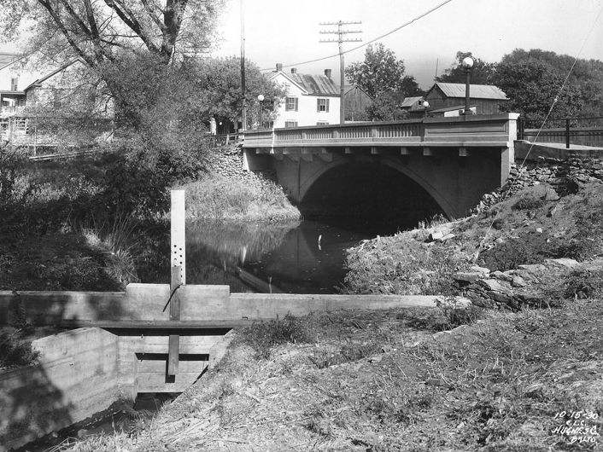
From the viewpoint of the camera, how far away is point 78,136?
1080 inches

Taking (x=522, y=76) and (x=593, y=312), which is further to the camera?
(x=522, y=76)

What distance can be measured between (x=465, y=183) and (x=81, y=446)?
16642mm

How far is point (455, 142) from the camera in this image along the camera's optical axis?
62.3 ft

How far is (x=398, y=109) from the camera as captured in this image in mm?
66125

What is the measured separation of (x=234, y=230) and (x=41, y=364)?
822 inches

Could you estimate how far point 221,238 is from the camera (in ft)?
89.2

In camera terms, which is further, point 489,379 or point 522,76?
point 522,76

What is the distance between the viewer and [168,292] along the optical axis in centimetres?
1064

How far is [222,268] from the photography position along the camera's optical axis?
21062 mm

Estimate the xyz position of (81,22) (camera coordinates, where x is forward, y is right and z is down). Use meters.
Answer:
(25.62, -8.71, -8.07)

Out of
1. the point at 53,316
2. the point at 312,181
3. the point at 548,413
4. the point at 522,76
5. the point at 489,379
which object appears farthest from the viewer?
the point at 522,76

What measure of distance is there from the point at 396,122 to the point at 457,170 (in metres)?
2.85

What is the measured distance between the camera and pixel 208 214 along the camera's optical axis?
105 ft

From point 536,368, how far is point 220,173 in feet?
105

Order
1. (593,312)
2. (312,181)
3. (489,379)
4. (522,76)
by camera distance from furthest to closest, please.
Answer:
(522,76), (312,181), (593,312), (489,379)

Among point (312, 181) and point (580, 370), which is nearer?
point (580, 370)

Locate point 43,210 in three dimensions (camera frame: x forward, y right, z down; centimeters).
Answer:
(1777, -707, -43)

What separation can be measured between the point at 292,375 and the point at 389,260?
1003 cm

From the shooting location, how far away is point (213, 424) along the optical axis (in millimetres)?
5789

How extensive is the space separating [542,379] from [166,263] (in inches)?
573

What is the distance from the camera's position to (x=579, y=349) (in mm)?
5773

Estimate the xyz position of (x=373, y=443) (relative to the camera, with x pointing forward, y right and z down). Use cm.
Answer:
(478, 53, 161)
